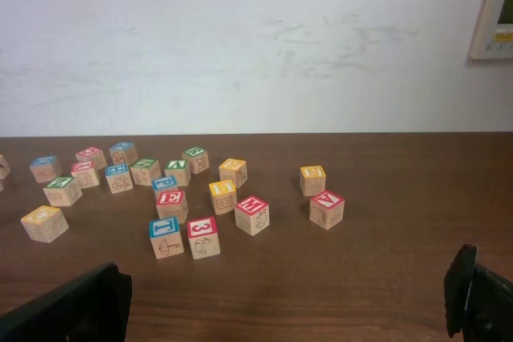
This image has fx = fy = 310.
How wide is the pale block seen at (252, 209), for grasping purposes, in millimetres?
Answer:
41 mm
